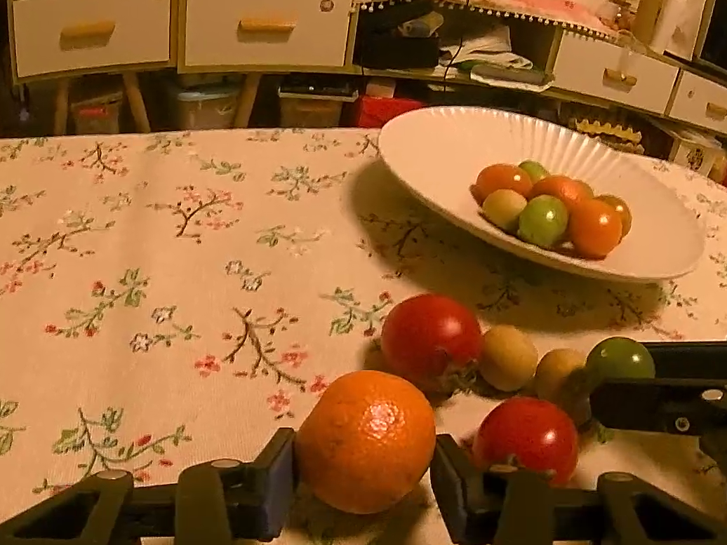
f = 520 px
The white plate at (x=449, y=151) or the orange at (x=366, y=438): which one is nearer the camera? The orange.
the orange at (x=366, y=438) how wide 3.5 centimeters.
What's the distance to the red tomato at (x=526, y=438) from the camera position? 15.9 centimeters.
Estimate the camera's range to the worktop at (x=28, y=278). 21.8 centimeters.
